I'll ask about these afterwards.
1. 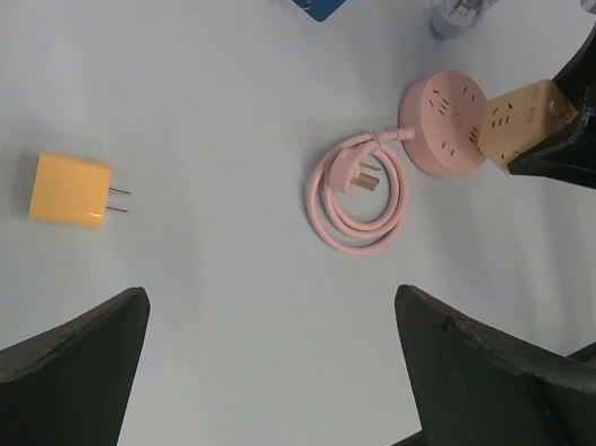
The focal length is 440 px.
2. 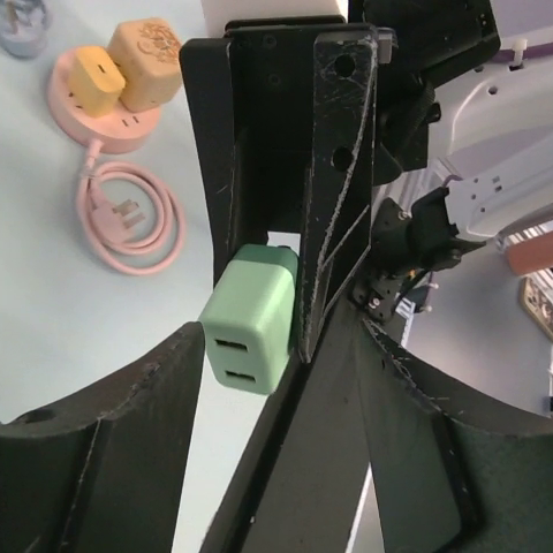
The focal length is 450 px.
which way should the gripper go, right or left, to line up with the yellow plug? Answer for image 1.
right
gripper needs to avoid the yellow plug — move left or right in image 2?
right
